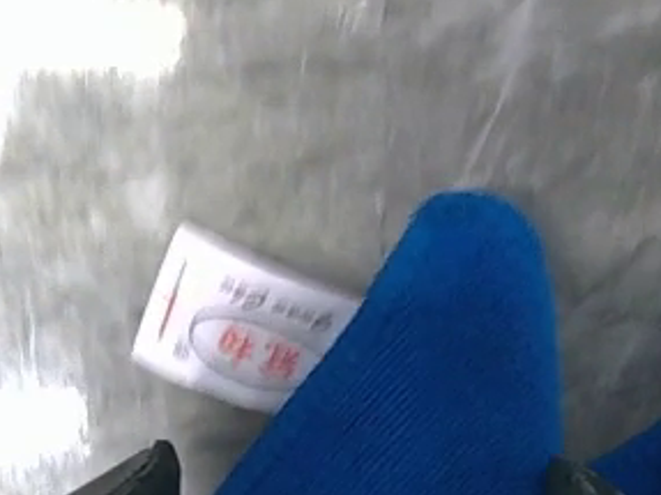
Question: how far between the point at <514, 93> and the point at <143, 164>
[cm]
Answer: Estimated: 6.3 centimetres.

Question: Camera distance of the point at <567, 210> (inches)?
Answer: Somewhere near 6.3 inches.

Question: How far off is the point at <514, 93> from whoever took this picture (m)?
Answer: That's 0.156 metres.

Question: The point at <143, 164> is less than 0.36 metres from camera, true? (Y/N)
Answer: Y.

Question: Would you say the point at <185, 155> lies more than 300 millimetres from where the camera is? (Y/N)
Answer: N.

